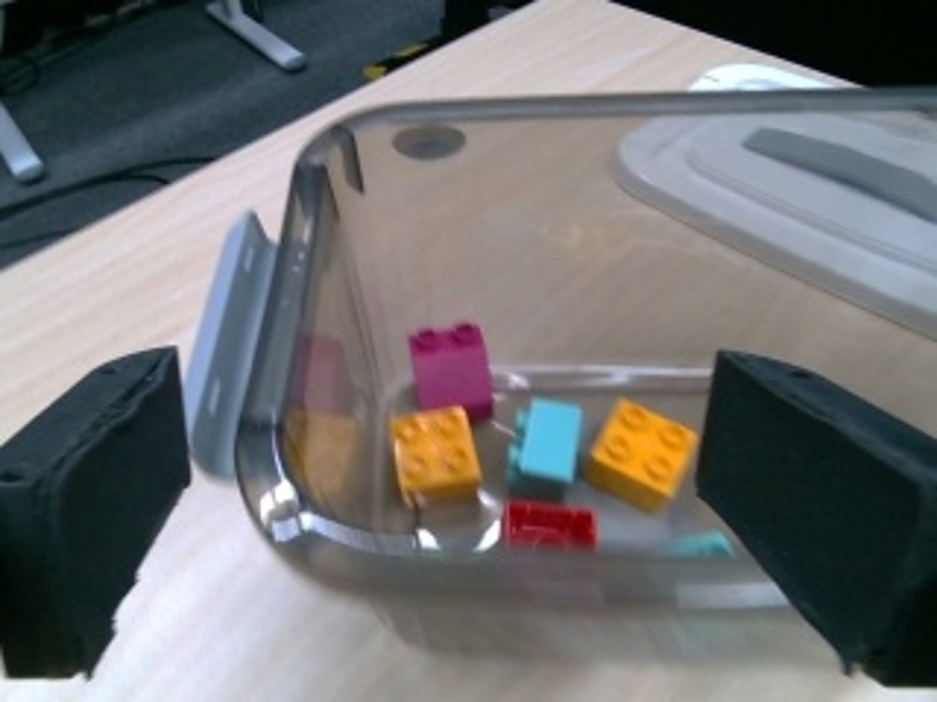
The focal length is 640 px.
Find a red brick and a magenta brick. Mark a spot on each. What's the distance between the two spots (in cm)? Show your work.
Red brick: at (551, 525), depth ≈ 23.0 cm
Magenta brick: at (449, 364), depth ≈ 26.8 cm
Gap in the image plane ≈ 6.7 cm
Depth gap = 26.8 - 23.0 = 3.8 cm
Distance = √(gap in the image plane² + depth gap²) = √(6.7² + 3.8²) = 7.7 cm
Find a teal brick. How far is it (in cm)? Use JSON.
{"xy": [549, 443], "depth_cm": 23.7}
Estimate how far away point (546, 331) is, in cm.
28.3
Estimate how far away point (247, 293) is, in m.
0.193
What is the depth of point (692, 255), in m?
0.251
